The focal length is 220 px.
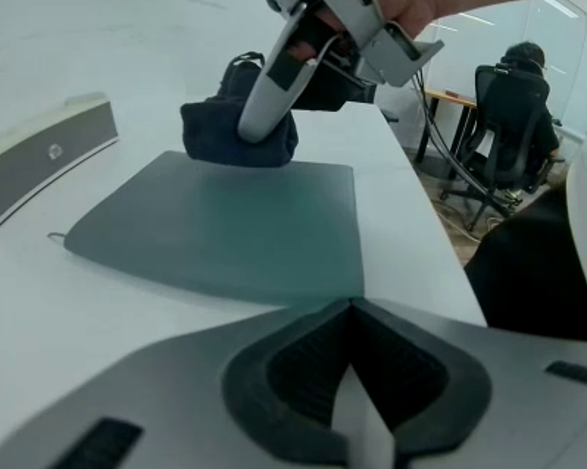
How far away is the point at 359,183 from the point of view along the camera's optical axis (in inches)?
7.95

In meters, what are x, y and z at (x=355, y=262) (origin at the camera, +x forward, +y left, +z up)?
(0.134, -0.037, -0.018)

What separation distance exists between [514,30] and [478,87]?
73.52 inches

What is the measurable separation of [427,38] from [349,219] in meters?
2.737

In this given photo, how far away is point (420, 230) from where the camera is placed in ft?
0.495

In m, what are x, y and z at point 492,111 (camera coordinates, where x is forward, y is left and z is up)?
(0.862, -1.193, 0.728)

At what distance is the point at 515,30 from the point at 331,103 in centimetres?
336.8

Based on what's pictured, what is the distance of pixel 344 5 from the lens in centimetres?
8.9

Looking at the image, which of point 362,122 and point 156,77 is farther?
point 156,77

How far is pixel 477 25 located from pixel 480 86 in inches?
59.64

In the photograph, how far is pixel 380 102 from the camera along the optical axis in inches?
80.32

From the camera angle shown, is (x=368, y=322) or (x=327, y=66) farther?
(x=327, y=66)

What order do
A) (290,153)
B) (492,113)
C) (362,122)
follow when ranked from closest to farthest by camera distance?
(290,153) < (362,122) < (492,113)

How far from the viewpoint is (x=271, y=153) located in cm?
17.8

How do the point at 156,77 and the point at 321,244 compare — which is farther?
the point at 156,77

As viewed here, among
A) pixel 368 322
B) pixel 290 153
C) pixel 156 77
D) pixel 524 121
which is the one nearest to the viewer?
pixel 368 322

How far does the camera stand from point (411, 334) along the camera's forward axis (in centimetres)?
7.2

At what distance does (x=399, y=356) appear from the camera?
0.073m

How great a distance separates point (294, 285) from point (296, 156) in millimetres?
172

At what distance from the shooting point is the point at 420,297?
114 millimetres

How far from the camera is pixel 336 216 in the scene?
161 millimetres

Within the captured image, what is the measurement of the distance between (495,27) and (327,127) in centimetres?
306.6

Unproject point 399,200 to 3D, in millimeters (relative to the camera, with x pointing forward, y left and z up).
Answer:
(179, -93, 28)
